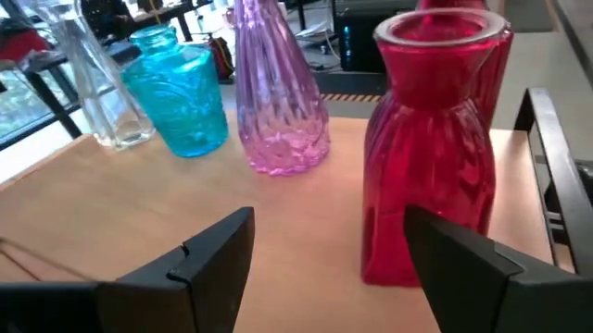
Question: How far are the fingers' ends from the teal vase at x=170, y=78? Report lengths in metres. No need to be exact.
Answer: 0.17 m

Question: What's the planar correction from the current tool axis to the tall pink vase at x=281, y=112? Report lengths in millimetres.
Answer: 25 mm to the left, 20 mm up

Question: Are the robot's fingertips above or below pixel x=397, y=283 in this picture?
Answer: above

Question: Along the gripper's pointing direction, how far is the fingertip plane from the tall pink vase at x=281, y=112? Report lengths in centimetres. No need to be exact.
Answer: 10 cm

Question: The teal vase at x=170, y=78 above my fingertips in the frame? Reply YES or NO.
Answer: YES

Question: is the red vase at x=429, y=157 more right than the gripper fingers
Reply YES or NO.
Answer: YES

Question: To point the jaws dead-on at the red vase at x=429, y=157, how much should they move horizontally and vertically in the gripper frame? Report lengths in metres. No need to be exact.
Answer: 0.04 m to the right, 0.02 m up

